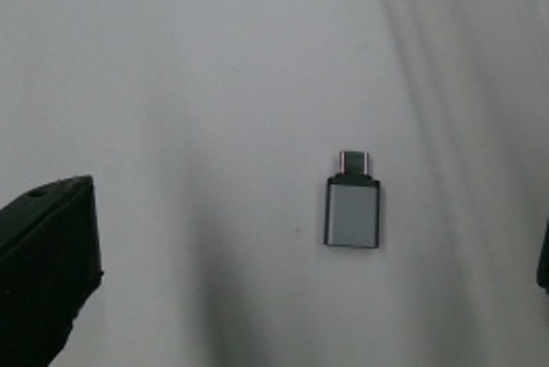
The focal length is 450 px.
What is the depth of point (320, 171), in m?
0.13
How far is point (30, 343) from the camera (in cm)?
6.7
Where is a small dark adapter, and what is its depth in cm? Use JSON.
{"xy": [351, 189], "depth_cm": 12.3}
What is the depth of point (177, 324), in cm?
12.3
